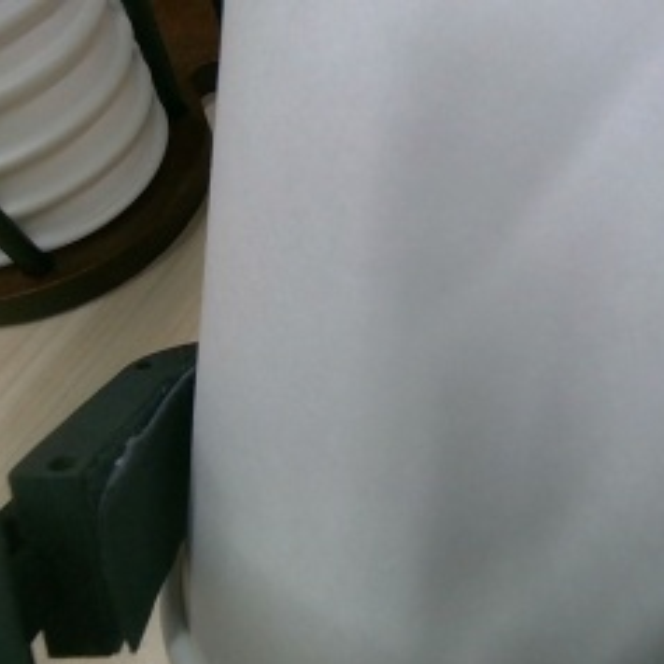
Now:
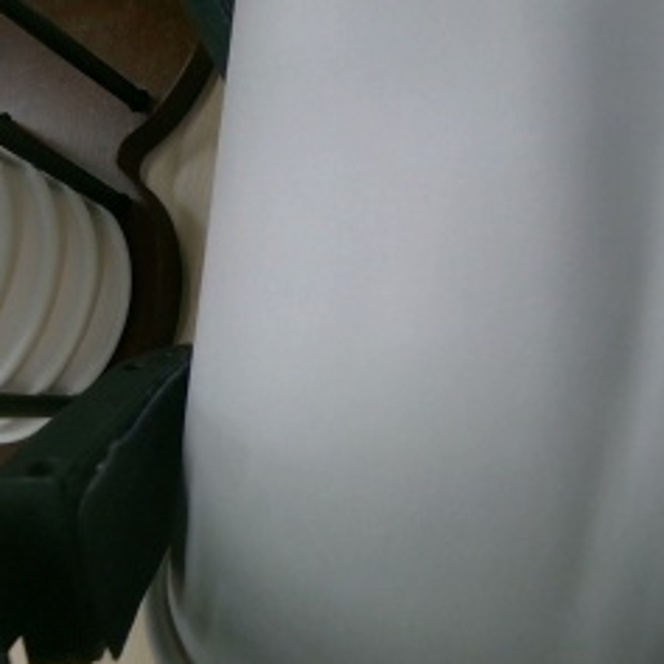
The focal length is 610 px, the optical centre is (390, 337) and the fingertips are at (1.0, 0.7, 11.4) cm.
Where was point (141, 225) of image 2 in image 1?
[188, 135]
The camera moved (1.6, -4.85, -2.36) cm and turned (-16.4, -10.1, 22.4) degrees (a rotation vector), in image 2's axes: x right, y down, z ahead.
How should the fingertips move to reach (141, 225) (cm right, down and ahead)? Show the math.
Same point in image 1: (188, 135)
Lens distortion: small
Without the rotation = (188, 135) rotated by (16.4, 10.1, -22.4) degrees = (182, 22)
Parallax in y = 22 - 225 = -203 px
Pixels from centre = 22 - 337 = -315 px
Depth = (focal length * move down - pixels from centre * move ahead) / parallax = (610 * (-4.85) - (-315) * (-2.36)) / (-203) = (-2958.5 - 743.4) / (-203) = -3701.9 / (-203) = 18.2 cm
Right of the camera = (x - centre x) * depth / focal length = (141 - 390) * 18.2 / 610 = -7.4 cm
Down from the camera = (y - centre y) * depth / focal length = (225 - 337) * 18.2 / 610 = -3.3 cm
Offset = (right, down, depth) - fingertips = (-7.4, -3.3, 18.2) - (1.0, 0.7, 11.4) = (-8.4, -4.0, 6.8) cm
Would the fingertips close on that exact spot? no
